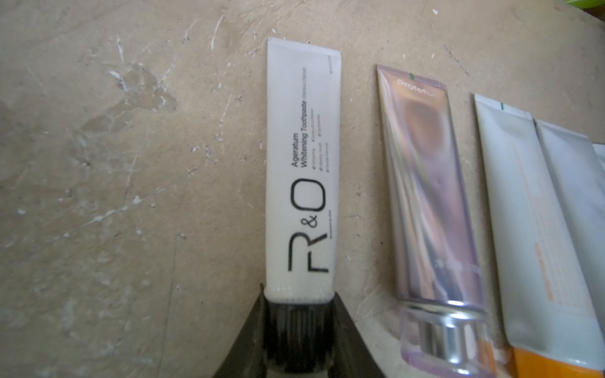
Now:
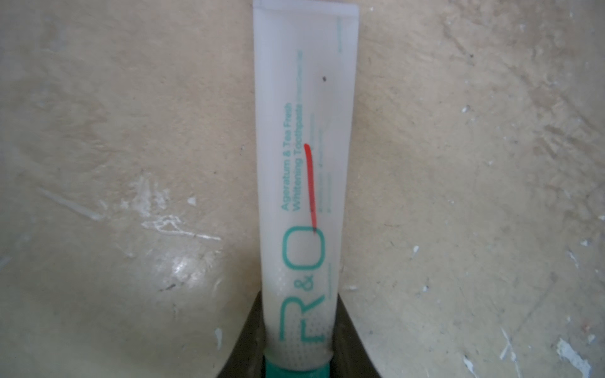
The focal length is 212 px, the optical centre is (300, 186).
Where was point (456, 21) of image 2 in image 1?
out of view
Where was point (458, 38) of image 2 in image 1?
out of view
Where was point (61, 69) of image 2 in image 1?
out of view
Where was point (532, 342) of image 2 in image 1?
out of view
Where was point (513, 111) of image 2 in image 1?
out of view
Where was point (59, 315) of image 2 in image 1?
out of view
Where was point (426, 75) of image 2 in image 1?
out of view
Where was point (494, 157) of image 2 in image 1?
out of view
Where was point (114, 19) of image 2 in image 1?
out of view
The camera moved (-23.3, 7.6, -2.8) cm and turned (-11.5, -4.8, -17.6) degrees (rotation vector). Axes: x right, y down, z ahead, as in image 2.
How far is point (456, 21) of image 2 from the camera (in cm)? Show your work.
Same point in image 1: out of view, so can't triangulate
Estimated depth ≈ 11.8 cm
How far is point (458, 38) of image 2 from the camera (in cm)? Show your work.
Same point in image 1: out of view, so can't triangulate
Estimated depth ≈ 11.8 cm
